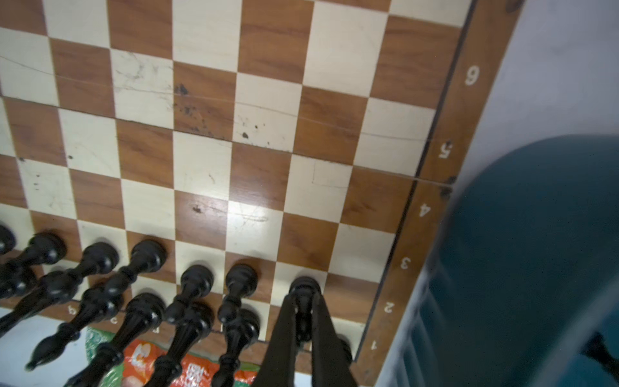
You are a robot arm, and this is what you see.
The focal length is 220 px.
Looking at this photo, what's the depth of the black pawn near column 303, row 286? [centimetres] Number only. 10.4
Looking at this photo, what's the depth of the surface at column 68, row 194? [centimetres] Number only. 10.5
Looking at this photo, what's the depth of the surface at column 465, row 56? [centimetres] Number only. 7.6
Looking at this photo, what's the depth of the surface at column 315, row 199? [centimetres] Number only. 9.5
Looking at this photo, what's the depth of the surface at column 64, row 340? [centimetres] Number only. 9.8
